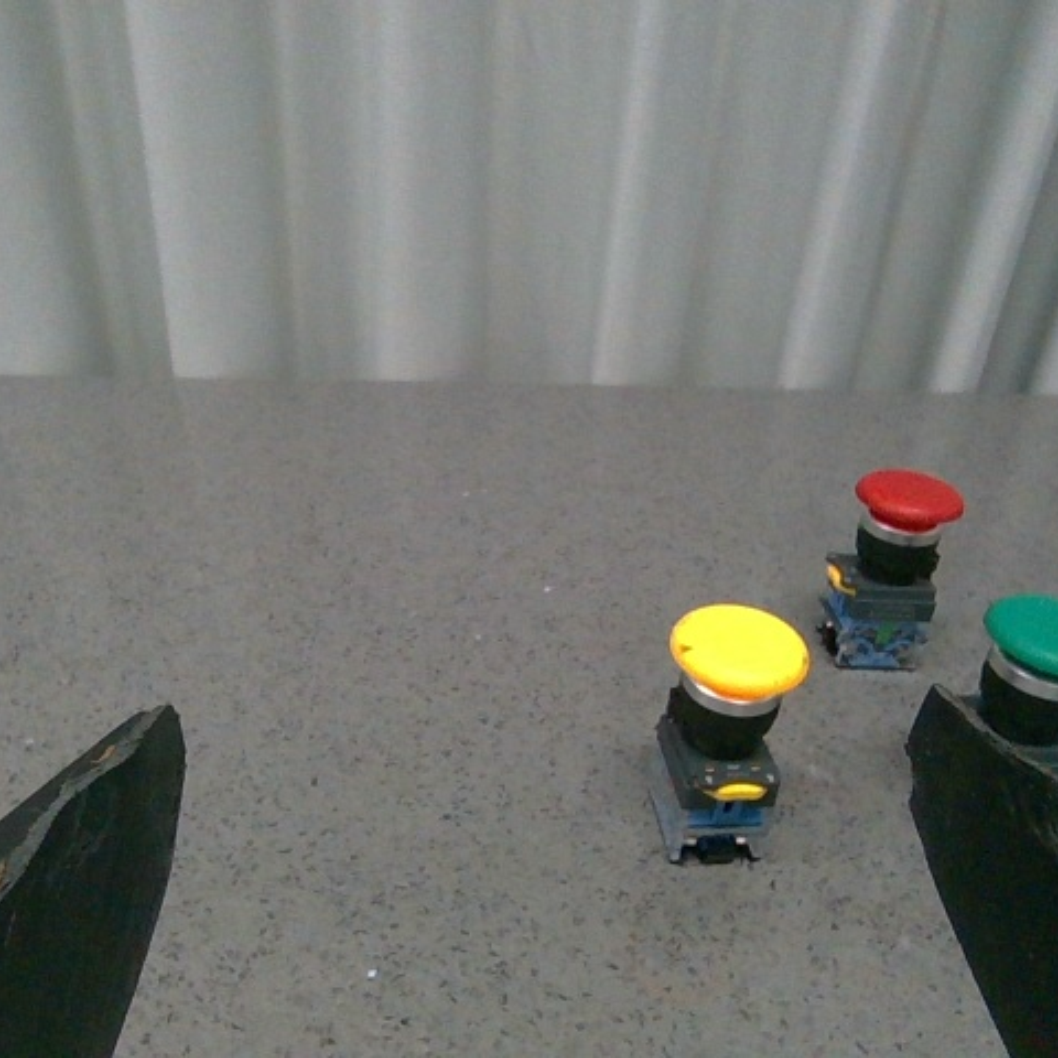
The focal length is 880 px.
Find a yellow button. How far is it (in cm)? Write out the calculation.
Location: (739, 651)
Opposite edges: (673, 652), (807, 652)
Apparent size = 807 − 673 = 134 px
True size ≈ 3.8 cm
Depth = focal length × true size / apparent size = 880 × 3.8 / 134 = 25.0 cm
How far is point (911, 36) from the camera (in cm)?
54.4
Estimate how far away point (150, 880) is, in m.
0.091
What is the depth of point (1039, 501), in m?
0.497
